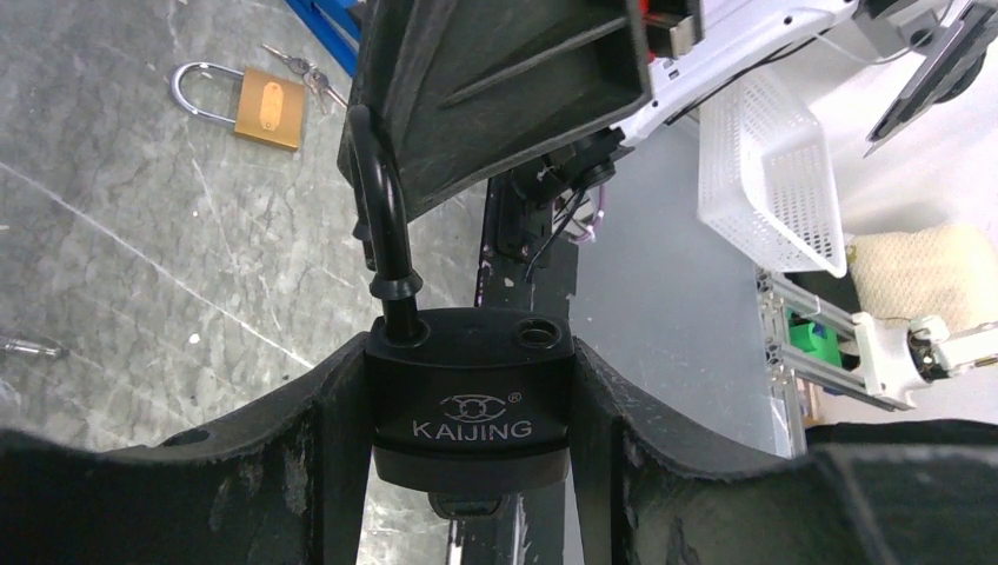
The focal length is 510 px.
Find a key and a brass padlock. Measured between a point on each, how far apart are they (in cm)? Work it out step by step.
Key: pixel (299, 65), depth ≈ 47.8 cm
Brass padlock: pixel (272, 97), depth ≈ 43.5 cm
Gap in the image plane ≈ 4.7 cm
Depth gap = 47.8 − 43.5 = 4.3 cm
Straight-line distance = √(gap in the image plane² + depth gap²) = √(4.7² + 4.3²) = 6.4 cm
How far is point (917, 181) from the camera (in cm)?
134.7
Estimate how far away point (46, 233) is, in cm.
33.4
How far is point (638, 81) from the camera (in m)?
0.129
